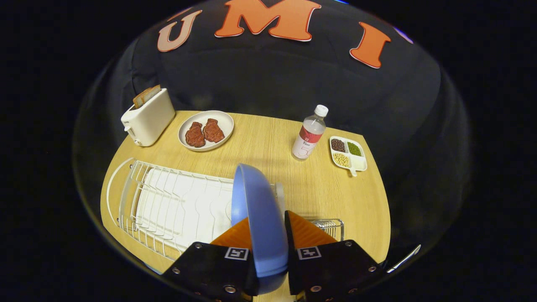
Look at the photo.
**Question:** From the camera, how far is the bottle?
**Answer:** 29.3 cm

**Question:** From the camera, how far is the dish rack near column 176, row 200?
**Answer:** 26.8 cm

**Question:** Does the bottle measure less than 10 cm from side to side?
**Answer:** Yes

